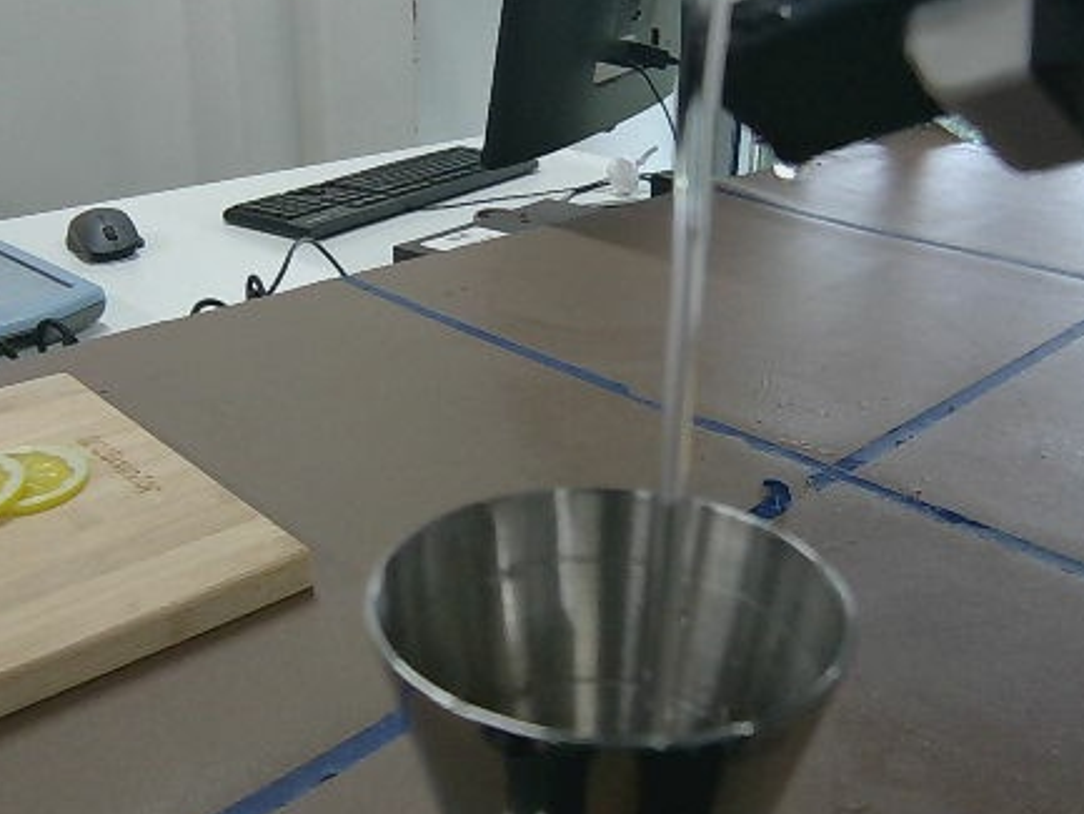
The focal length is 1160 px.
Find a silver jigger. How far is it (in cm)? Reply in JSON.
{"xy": [614, 659], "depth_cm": 20.6}
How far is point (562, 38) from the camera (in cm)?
102.1
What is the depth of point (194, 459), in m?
0.563
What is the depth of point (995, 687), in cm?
40.8
